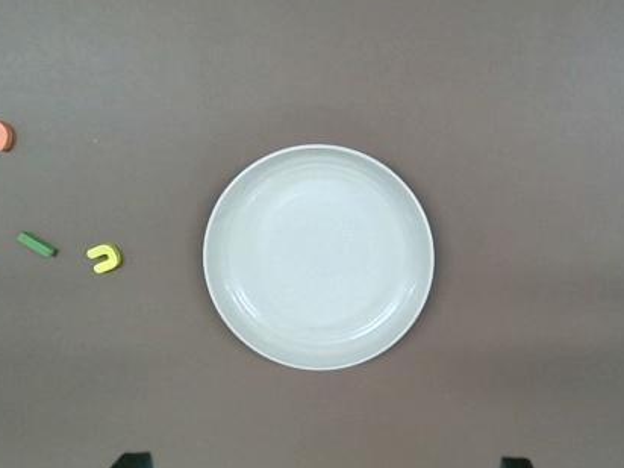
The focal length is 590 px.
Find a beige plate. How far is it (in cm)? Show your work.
Position in the image: (318, 256)
Endpoints: (237, 176), (400, 338)
Size in pixels = √((400 − 237)² + (338 − 176)²) = 230 px
Real size ≈ 20.0 cm
Distance = focal length × real size / size in pixels = 590 × 20.0 / 230 = 51.3 cm
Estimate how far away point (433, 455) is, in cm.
56.5
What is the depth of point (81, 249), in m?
0.523
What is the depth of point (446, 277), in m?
0.533
